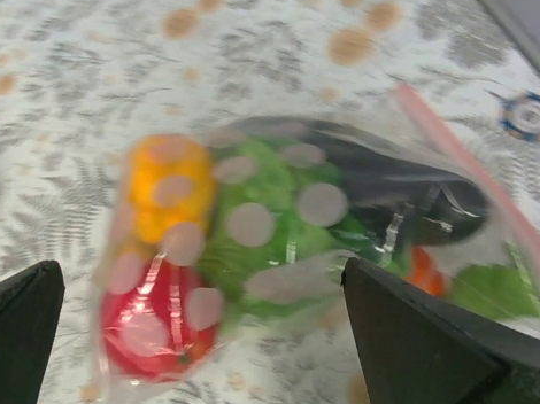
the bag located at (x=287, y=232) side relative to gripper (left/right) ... right
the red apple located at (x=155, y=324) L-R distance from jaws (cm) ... 2.7 left
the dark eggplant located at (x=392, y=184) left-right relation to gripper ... right
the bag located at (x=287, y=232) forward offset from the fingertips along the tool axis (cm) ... 8.5
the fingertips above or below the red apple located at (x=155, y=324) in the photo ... above
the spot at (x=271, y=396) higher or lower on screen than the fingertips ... lower
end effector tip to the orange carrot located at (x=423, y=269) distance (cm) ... 18.8
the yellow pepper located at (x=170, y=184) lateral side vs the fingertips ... left
